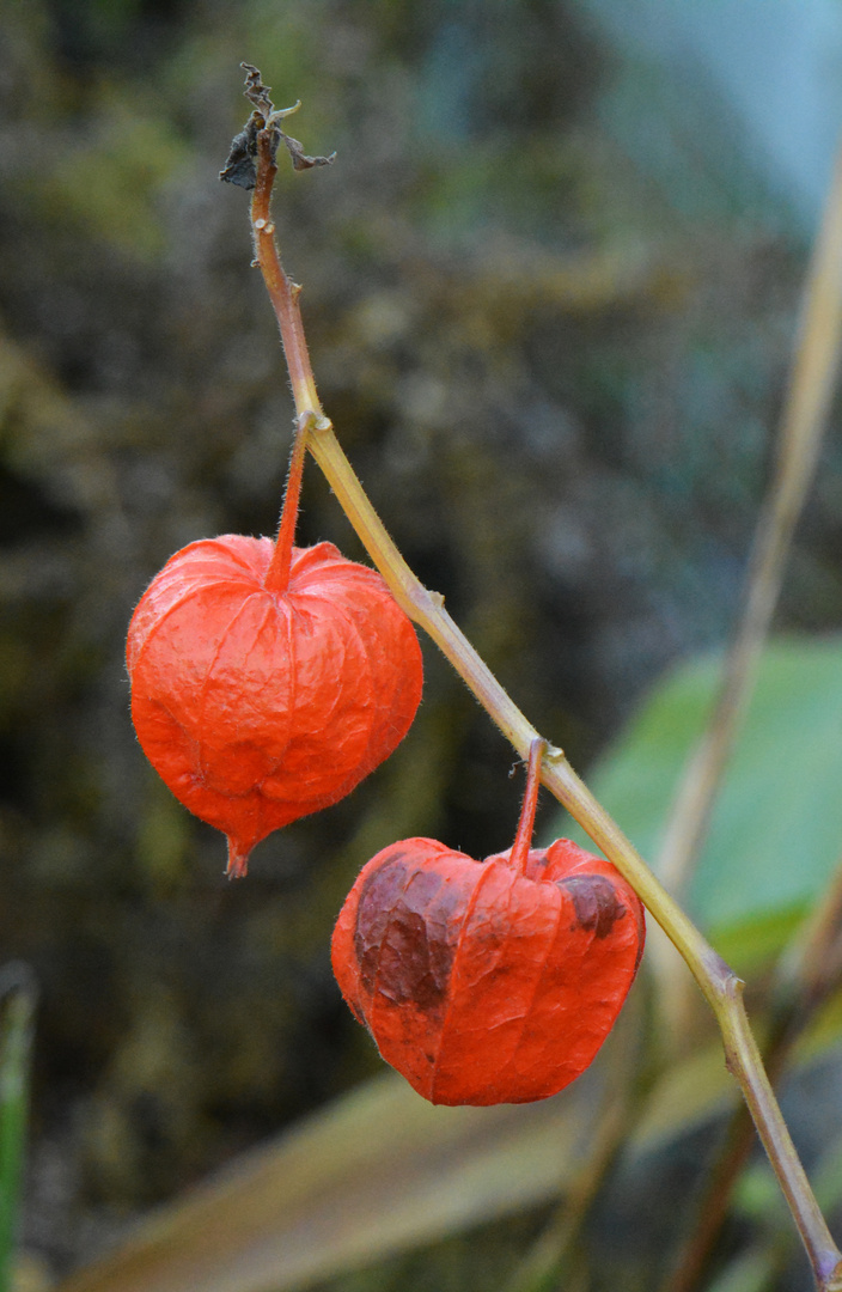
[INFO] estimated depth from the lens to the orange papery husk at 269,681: 0.26 m
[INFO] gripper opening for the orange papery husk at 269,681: 0.04 m
